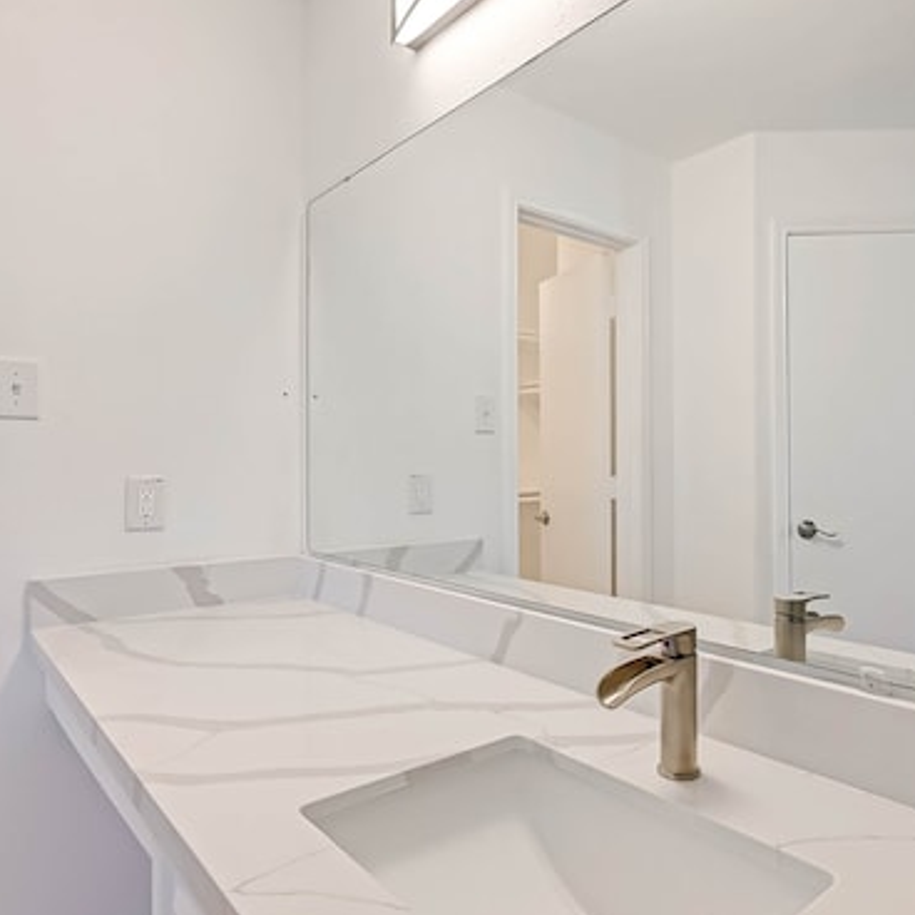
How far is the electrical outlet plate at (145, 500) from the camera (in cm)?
149.2
